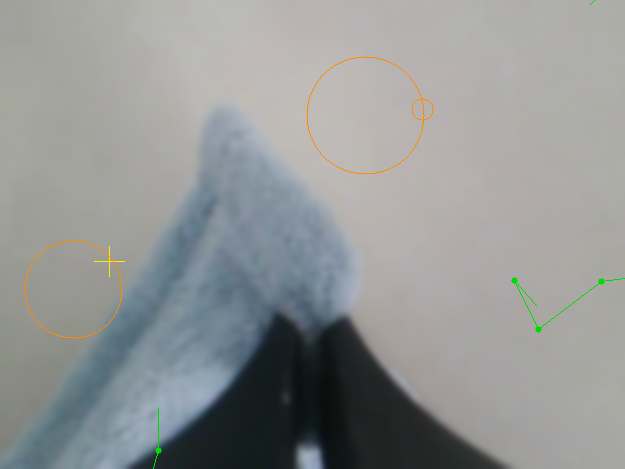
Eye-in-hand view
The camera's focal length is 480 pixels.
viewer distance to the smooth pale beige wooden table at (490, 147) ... 7.0 inches.
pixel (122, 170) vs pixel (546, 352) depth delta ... 1.1 inches.
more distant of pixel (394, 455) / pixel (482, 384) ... Pixel (482, 384).
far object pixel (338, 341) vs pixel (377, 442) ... Pixel (338, 341).
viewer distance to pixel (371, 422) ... 2.8 inches.
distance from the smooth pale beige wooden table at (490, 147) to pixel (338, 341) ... 4.4 inches.
